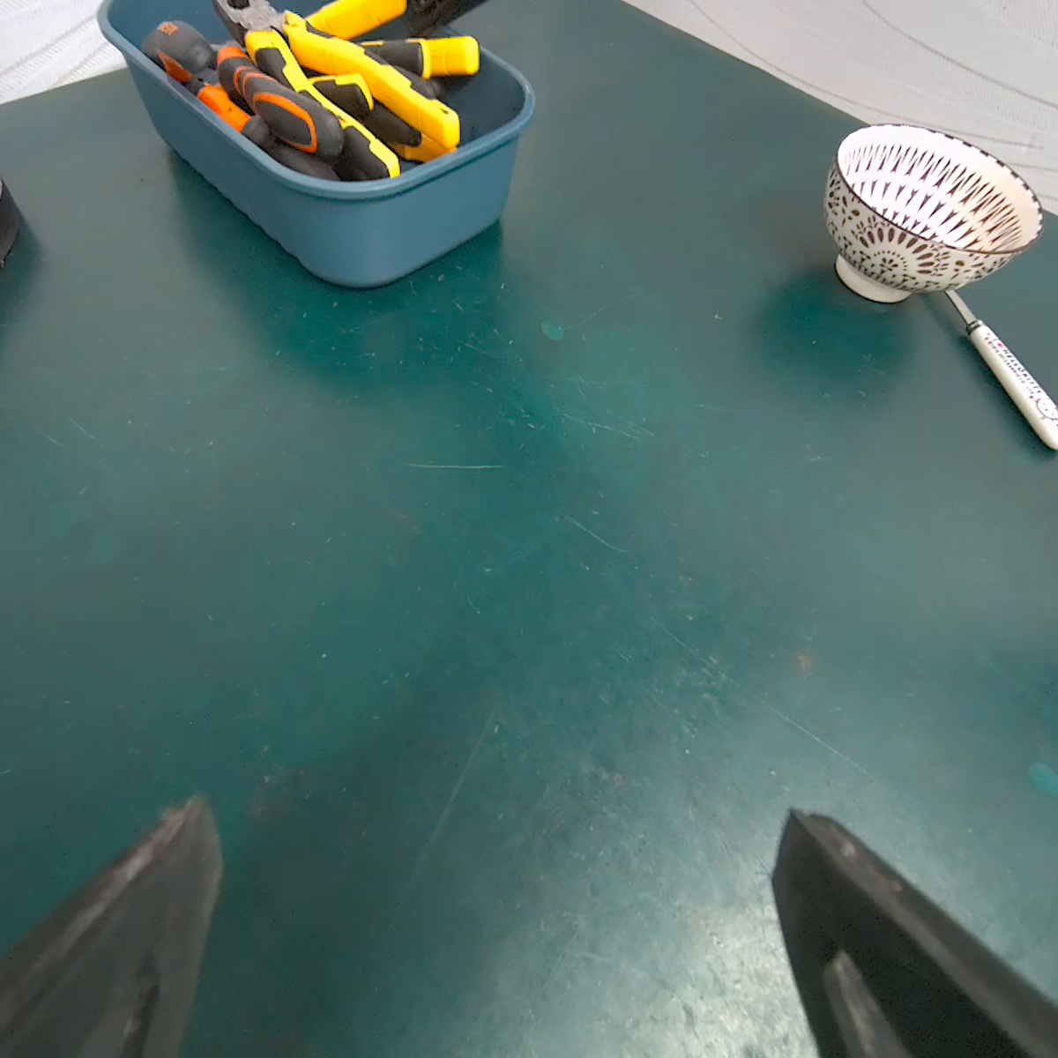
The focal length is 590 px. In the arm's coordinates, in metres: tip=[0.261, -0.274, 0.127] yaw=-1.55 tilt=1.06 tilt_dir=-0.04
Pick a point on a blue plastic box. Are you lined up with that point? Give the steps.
Blue plastic box: at (363, 233)
Where the gripper would land if lowered vertically: (462, 889)
Offset right in the picture ~ -0.059 m
Offset up in the picture ~ 0.259 m
Picture right, in the arm's axes = (cos(yaw), sin(yaw)) = (cos(-1.55), sin(-1.55)) = (0.021, -1.000)
Picture up, in the arm's axes = (-sin(yaw), cos(yaw)) = (1.000, 0.021)
Move = offset right * picture right + offset up * picture up = -0.059 * (0.021, -1.000) + 0.259 * (1.000, 0.021) = (0.258, 0.064) m
Target = tip + move = (0.261, -0.274) + (0.258, 0.064) = (0.519, -0.210) m
Length of the move = sqrt(0.258**2 + 0.064**2) = 0.266 m
Lined up (within 0.02 m)? 0.266 >= 0.02, so no
